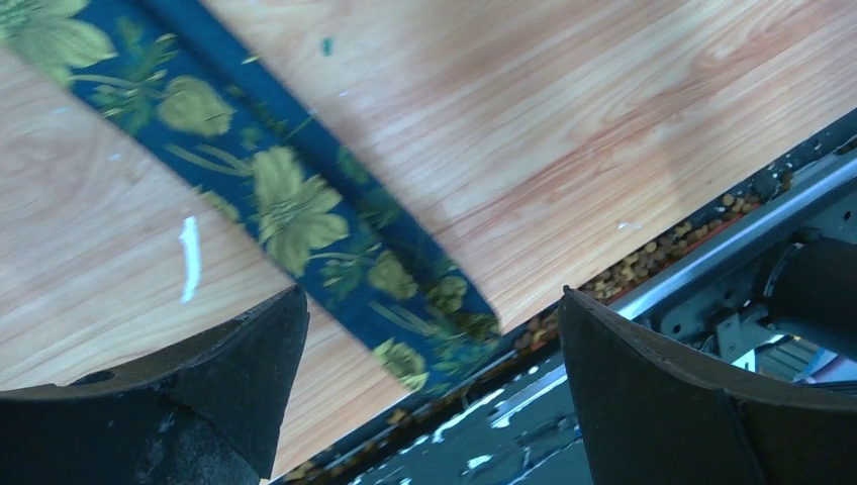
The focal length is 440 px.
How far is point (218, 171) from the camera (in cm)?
14.8
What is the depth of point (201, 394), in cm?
8.0
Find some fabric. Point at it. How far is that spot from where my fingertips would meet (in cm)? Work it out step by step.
Where the fingertips would meet: pixel (432, 298), depth: about 14.9 cm
Fabric: pixel (147, 58), depth: about 13.0 cm
Forward = object depth - fingertip depth = 13.0 - 14.9 = -1.9 cm
Right of the fingertips: about -8.6 cm
Down from the fingertips: about -7.4 cm
Straight-line distance = sqrt(forward^2 + right^2 + down^2) = sqrt((-1.9)^2 + (-8.6)^2 + (-7.4)^2) = 11.5 cm
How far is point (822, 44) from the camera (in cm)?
23.6
